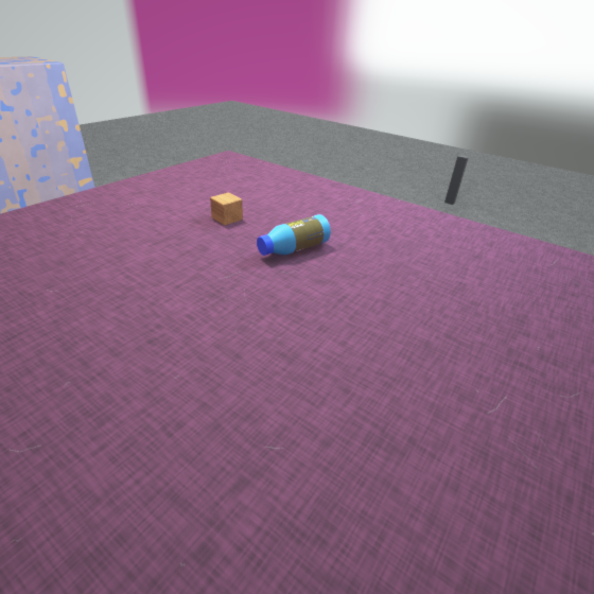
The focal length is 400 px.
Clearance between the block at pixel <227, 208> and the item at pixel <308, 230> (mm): 116
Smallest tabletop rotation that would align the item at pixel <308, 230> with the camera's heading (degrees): 51
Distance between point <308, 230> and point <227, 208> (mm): 169
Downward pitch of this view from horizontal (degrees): 36
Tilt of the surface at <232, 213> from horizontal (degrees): 90
